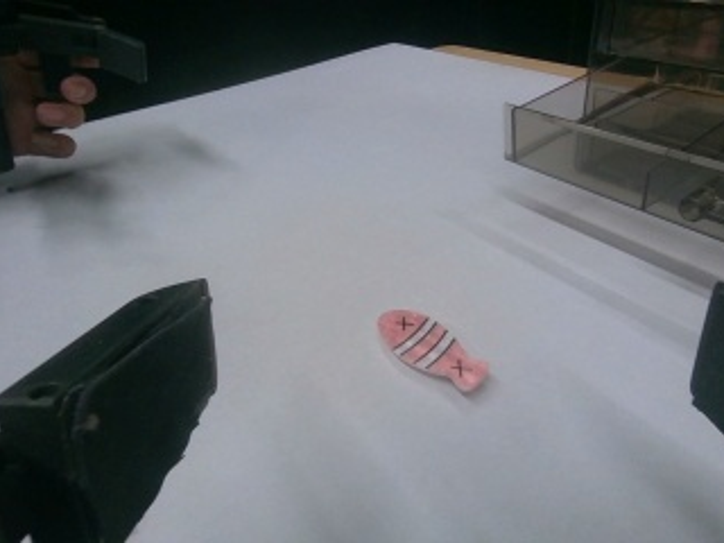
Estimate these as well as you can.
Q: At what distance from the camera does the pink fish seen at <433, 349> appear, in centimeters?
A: 19.1 centimeters
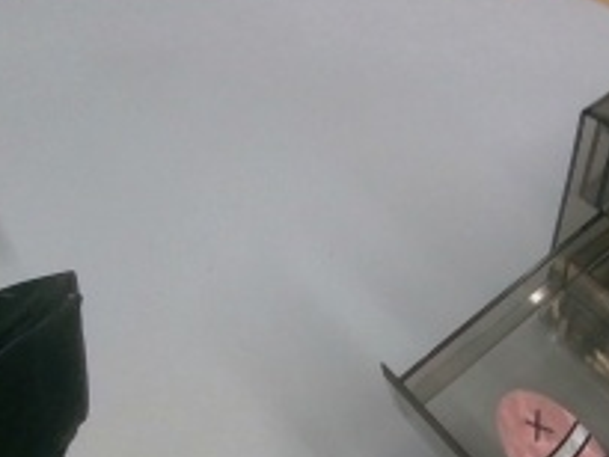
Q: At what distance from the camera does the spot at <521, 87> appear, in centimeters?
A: 31.0 centimeters
